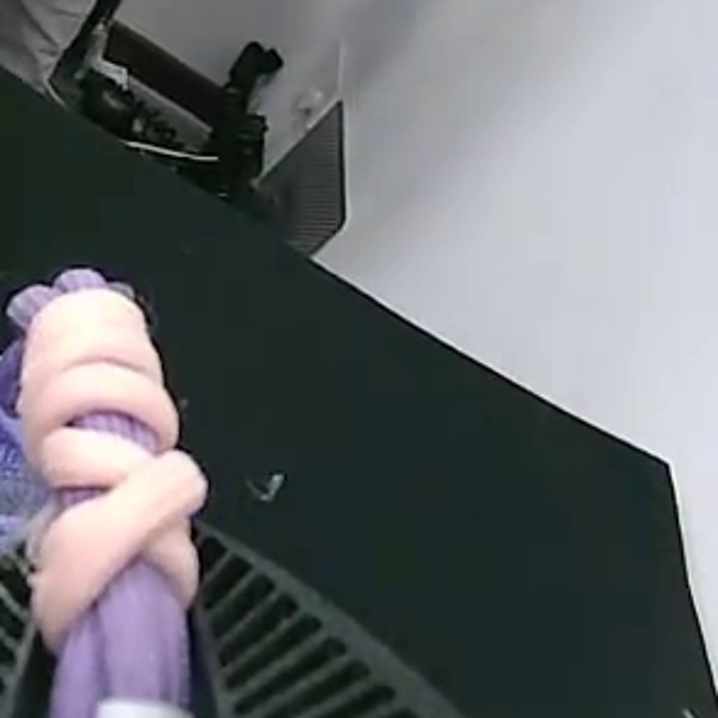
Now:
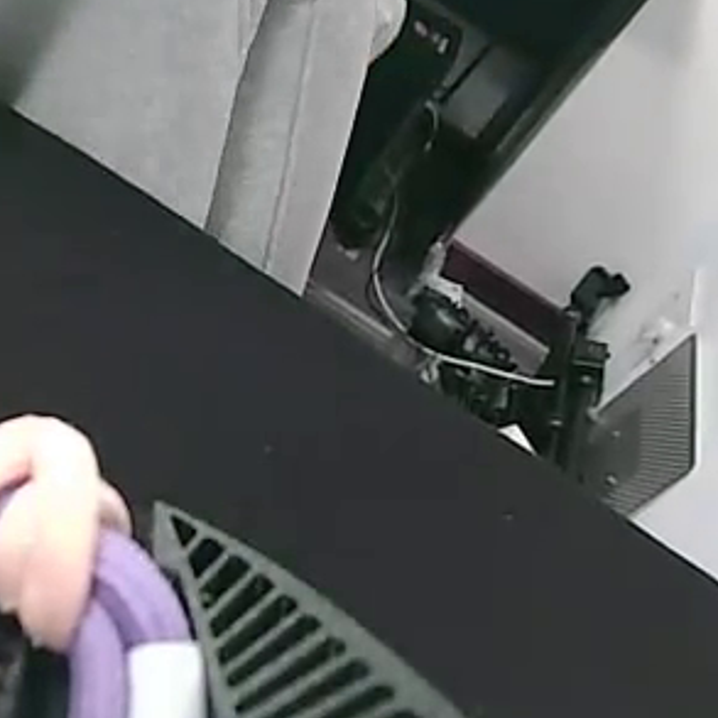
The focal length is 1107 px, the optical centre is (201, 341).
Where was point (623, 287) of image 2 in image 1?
[277, 63]
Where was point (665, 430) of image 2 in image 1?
[319, 192]
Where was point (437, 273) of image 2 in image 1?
[100, 55]
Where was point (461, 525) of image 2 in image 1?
[149, 259]
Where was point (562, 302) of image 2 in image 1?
[222, 80]
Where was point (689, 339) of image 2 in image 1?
[337, 106]
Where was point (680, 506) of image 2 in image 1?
[334, 259]
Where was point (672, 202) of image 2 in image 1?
out of view
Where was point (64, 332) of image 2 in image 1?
out of view
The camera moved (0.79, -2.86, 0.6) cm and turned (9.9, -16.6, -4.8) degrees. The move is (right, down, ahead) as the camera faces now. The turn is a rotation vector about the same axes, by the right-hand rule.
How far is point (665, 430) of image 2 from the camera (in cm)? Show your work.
In image 1: (319, 192)
Lens distortion: small
Without the rotation = (319, 192) rotated by (-9.9, 16.6, 4.8) degrees = (667, 407)
Disparity in y = 407 − 430 = -23 px
Pixels from centre = 407 − 341 = 66 px
Depth = (focal length × move down − pixels from centre × move ahead) / disparity = (1107 × (-2.86) − 66 × 0.6) / (-23) = (-3166.02 − 39.6) / (-23) = -3205.62 / (-23) = 139.4 cm
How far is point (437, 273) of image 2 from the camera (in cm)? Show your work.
In image 1: (100, 55)
Lens distortion: small
Without the rotation = (100, 55) rotated by (-9.9, 16.6, 4.8) degrees = (439, 256)
Disparity in y = 256 − 273 = -17 px
Pixels from centre = 256 − 341 = -85 px
Depth = (focal length × move down − pixels from centre × move ahead) / disparity = (1107 × (-2.86) − (-85) × 0.6) / (-17) = (-3166.02 − (-51)) / (-17) = -3115.02 / (-17) = 183.2 cm
